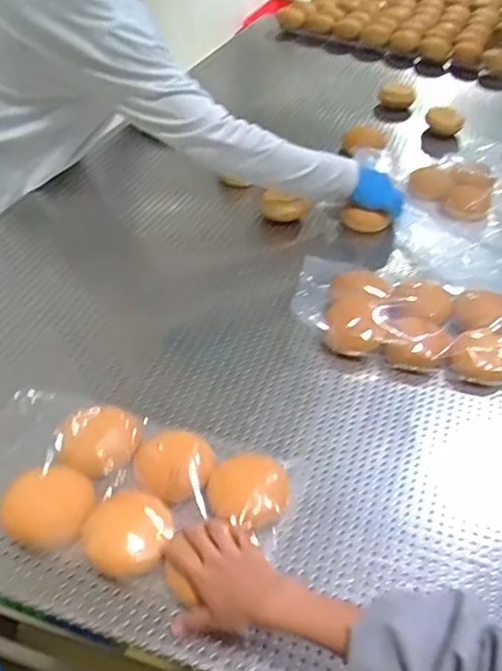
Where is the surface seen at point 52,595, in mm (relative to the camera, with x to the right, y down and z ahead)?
(-217, 286, 604)

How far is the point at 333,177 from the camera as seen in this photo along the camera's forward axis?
110.5 centimetres

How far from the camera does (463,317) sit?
911 millimetres

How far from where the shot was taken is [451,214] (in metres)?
1.16

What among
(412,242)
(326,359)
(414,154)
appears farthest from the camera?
(414,154)

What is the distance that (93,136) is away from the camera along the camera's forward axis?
111.5 centimetres

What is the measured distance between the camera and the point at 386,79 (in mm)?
1733

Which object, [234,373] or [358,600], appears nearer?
[358,600]

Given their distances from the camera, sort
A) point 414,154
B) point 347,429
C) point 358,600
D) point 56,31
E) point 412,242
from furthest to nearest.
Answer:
point 414,154
point 412,242
point 56,31
point 347,429
point 358,600

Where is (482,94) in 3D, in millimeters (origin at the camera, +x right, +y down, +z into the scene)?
(648, -662, 1588)

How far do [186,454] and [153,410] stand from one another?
0.14 meters

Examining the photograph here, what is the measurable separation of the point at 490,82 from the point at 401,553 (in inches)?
68.54

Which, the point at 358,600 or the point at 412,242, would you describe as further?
the point at 412,242

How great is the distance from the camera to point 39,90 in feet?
3.58

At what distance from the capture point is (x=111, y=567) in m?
0.61

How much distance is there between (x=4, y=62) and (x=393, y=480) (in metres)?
0.99

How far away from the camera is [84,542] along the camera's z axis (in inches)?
23.97

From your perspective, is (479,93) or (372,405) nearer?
(372,405)

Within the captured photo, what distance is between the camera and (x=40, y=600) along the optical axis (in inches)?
23.69

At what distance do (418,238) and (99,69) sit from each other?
630 millimetres

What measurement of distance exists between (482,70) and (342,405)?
1526mm

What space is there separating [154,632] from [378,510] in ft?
0.96

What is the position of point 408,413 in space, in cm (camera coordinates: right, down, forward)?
(22.7, 11.4, 78.0)
